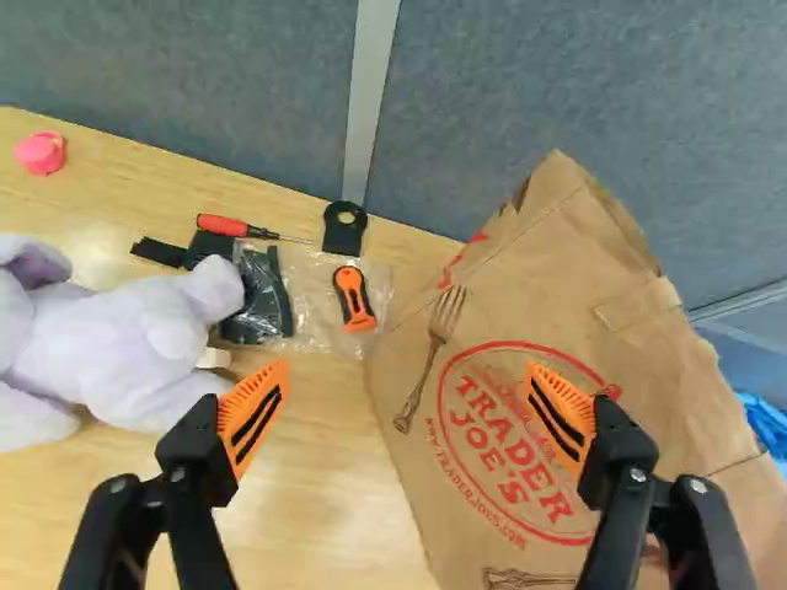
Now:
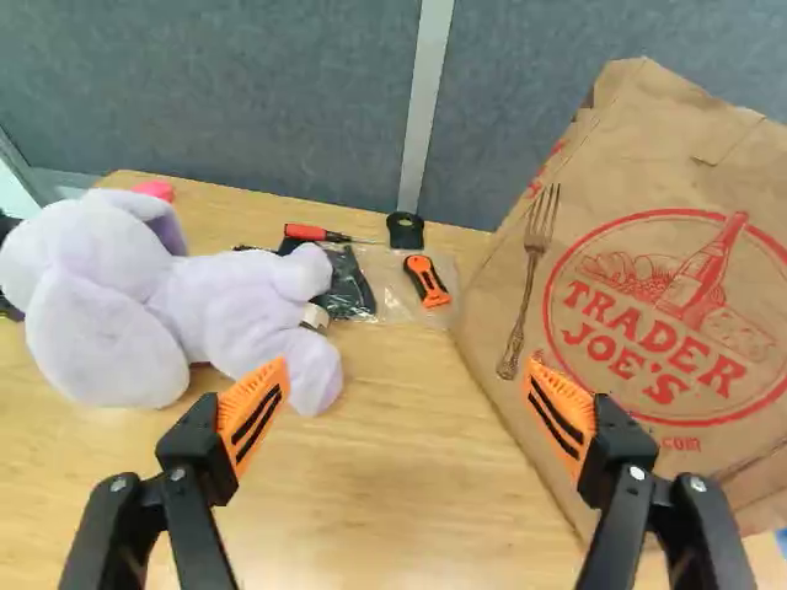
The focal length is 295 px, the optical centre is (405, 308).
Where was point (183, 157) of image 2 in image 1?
[77, 96]
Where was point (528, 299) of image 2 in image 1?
[427, 374]
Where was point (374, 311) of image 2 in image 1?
[290, 333]
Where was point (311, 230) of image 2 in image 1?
[231, 224]
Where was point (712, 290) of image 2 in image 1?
hidden
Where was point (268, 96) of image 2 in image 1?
[170, 41]
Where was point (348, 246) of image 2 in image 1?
[273, 246]
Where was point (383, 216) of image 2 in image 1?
[322, 205]
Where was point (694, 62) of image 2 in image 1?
[688, 106]
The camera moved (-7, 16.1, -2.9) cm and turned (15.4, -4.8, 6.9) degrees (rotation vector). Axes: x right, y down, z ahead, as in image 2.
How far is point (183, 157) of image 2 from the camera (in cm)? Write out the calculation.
Same point in image 1: (77, 96)
Lens distortion: too large to triangulate
Estimated depth ≈ 58.8 cm
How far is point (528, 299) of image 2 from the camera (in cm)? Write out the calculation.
Same point in image 1: (427, 374)
Lens distortion: small
Corrected for the turn = (427, 374) rotated by (-15.4, 4.8, -6.9) degrees = (470, 461)
Disparity in y = 461 - 299 = 162 px
Pixels from centre = 461 - 308 = 153 px
Depth = (focal length · move down - pixels from centre · move ahead) / disparity = (295 · 16.1 - 153 · (-2.9)) / 162 = (4749.5 - (-443.7)) / 162 = 5193.2 / 162 = 32.1 cm
